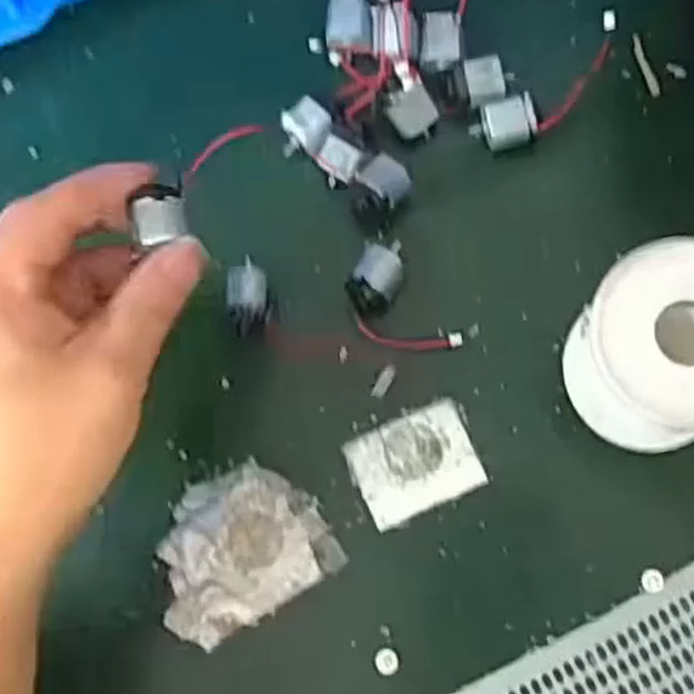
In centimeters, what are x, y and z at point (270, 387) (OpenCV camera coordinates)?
(-2.9, 1.5, 35.2)

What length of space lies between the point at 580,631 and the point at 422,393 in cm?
10.7

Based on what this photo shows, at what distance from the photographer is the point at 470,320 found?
0.350m

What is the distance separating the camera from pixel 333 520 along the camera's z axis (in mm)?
341

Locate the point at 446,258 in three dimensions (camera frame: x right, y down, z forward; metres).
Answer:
(0.042, -0.037, 0.358)

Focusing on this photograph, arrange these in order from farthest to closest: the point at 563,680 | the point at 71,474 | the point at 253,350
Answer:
1. the point at 253,350
2. the point at 563,680
3. the point at 71,474

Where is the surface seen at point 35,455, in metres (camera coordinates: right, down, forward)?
(-0.083, 0.029, 0.250)

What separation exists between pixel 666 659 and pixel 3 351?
247mm

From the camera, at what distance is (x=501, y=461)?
0.339 m

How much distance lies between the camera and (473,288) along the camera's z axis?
353 millimetres

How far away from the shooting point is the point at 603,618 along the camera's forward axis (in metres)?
0.321

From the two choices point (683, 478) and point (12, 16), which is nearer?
point (683, 478)

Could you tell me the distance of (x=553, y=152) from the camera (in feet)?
1.204

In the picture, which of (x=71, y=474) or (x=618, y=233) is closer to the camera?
(x=71, y=474)

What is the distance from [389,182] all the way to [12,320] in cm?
15.5

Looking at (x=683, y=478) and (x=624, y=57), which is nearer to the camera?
(x=683, y=478)

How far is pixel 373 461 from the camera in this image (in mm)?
342

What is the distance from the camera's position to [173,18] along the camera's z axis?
388 millimetres

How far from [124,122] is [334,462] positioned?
0.168 meters

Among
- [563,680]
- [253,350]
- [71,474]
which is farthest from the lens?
[253,350]

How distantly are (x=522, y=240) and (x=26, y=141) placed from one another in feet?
0.691

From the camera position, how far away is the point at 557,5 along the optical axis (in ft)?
1.233

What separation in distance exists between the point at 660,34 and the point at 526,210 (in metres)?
0.098
